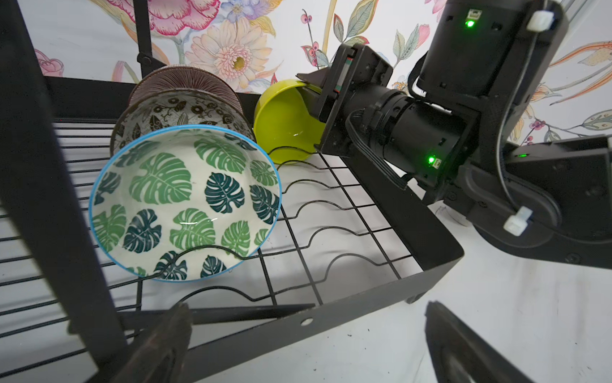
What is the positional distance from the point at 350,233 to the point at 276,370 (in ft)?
0.448

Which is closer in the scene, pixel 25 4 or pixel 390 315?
pixel 390 315

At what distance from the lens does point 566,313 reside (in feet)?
0.980

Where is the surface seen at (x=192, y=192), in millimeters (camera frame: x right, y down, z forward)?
(-99, 1, 214)

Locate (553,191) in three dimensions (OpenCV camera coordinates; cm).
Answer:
(13.1, 0.0, 12.7)

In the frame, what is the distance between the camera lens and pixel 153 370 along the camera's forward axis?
7.6cm

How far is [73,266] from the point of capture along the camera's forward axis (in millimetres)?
65

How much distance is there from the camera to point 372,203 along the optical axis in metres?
0.308

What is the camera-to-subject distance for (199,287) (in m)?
0.202

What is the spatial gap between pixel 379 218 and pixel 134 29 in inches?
17.13

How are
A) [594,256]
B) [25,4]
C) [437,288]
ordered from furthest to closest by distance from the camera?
[25,4], [437,288], [594,256]

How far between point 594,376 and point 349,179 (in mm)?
310

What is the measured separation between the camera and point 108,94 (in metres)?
0.274

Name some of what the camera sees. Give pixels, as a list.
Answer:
- dish rack (378, 281)

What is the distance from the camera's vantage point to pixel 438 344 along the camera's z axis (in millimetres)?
89

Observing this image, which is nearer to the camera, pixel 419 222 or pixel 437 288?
pixel 419 222

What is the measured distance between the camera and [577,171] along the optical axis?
0.117m

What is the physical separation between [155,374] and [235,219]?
151 mm
